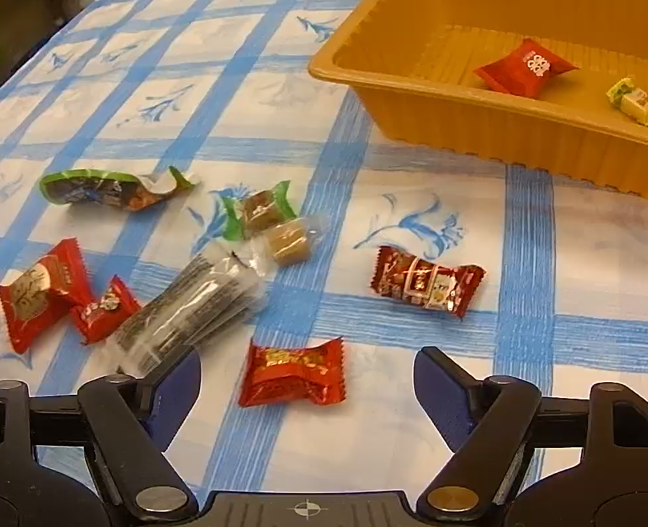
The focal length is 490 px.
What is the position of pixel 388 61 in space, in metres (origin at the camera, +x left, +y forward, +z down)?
(-0.046, 0.325, -0.140)

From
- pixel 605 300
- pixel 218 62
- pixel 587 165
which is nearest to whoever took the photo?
pixel 605 300

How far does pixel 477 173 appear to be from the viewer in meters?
0.29

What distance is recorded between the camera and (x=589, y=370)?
205 mm

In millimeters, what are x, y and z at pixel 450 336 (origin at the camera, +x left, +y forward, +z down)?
(-60, 230, 35)

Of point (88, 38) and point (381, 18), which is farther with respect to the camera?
point (88, 38)

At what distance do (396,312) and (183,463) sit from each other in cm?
12.6

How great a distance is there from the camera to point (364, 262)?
26.4 cm

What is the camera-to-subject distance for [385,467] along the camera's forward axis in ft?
0.66

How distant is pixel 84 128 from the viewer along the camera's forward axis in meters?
0.40

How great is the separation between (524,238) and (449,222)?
0.139 ft

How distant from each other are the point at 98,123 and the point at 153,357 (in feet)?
0.90

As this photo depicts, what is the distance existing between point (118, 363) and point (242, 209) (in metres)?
0.11

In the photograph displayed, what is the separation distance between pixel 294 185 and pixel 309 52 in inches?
6.34

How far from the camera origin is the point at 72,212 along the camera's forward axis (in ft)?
1.11

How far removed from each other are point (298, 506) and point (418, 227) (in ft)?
0.74

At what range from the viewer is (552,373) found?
20.9cm

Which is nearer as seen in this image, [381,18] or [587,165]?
[587,165]

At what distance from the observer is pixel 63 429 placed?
0.08 meters

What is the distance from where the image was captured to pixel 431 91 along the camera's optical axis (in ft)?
0.78

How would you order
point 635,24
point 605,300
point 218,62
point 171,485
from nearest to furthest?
point 171,485 < point 605,300 < point 635,24 < point 218,62

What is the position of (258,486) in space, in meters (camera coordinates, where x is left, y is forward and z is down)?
(0.028, 0.204, 0.099)

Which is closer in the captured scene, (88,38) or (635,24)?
(635,24)
